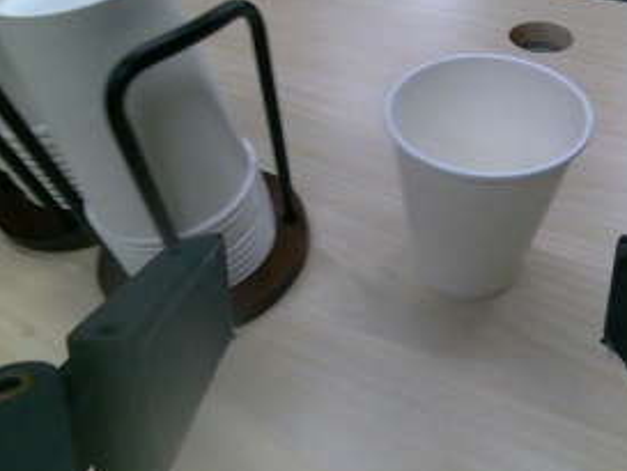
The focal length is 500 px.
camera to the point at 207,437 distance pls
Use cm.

20.8 cm.

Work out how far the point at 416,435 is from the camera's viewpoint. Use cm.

19.3 cm.

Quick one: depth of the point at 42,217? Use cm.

29.4 cm.

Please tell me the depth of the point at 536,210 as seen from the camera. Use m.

0.180 m.

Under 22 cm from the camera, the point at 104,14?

Yes.

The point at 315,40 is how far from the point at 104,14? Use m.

0.280 m.

